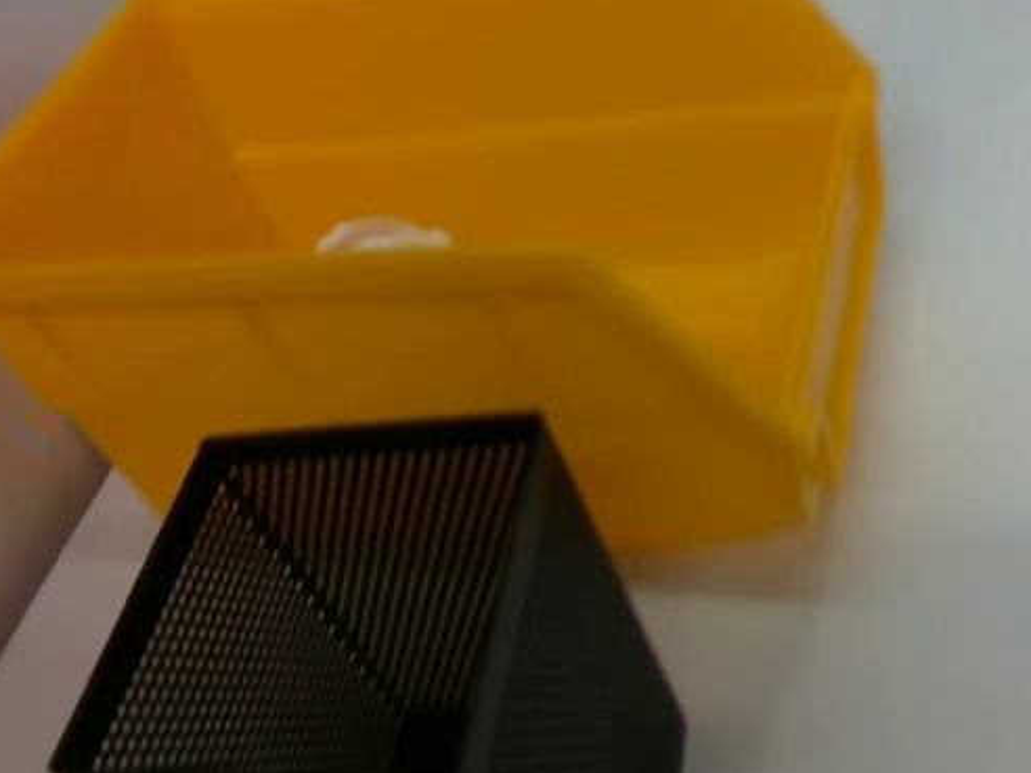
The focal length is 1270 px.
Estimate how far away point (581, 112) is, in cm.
37.8
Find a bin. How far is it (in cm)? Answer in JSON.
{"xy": [378, 669], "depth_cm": 29.9}
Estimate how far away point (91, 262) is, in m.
0.289
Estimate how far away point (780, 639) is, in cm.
31.1
